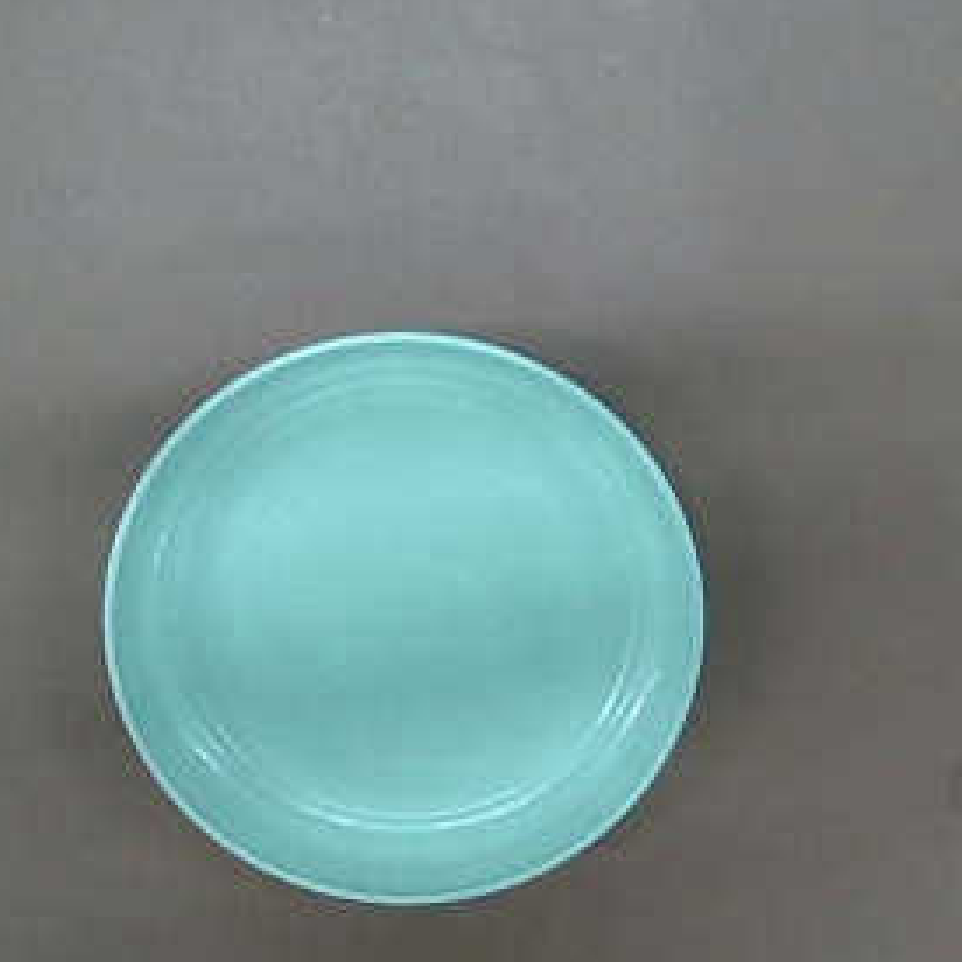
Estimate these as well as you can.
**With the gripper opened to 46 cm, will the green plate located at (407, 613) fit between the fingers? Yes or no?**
Yes

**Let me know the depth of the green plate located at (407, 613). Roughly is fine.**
I'd say 47 cm.

